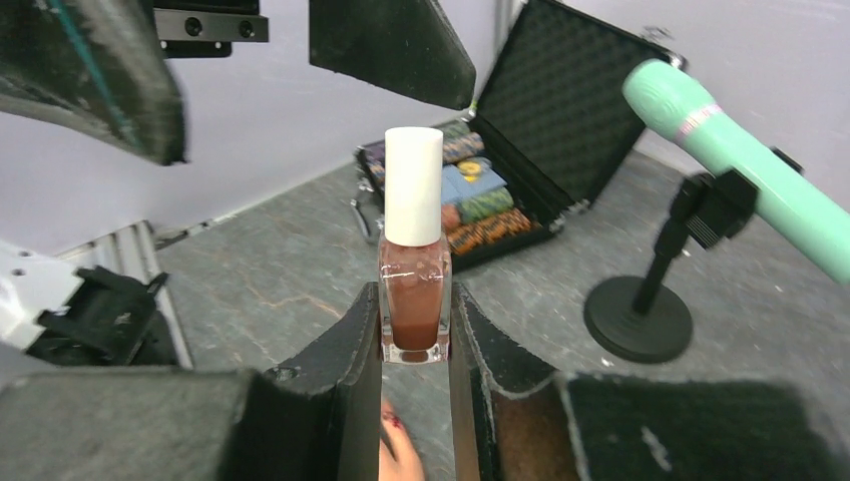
Input: Compare the true physical dimensions of the white cap at (x=414, y=142) and the small polish bottle. Which is smaller?
Output: the white cap
Input: Toward the black round-based stand at (x=645, y=338): must the white cap at (x=414, y=142) shift left or right in the frame?
Output: right
Input: Where is the black round-based stand at (x=645, y=338) relative to the small polish bottle in the image, left or right?
Output: right
Input: hey, quick one: if someone slid the small polish bottle over to the black round-based stand at (x=645, y=338), would it be getting closer to the camera or farther from it?
Output: farther
